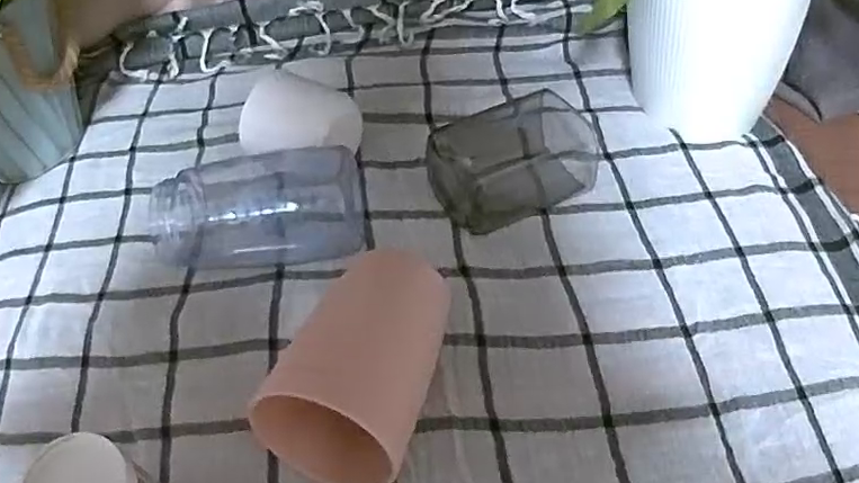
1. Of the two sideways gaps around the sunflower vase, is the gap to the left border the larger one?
no
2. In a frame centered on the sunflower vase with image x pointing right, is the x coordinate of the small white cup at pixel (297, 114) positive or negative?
positive
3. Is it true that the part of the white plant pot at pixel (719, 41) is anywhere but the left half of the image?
yes
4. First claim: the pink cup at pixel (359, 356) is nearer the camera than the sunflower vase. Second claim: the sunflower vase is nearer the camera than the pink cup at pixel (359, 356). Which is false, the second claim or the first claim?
the second claim
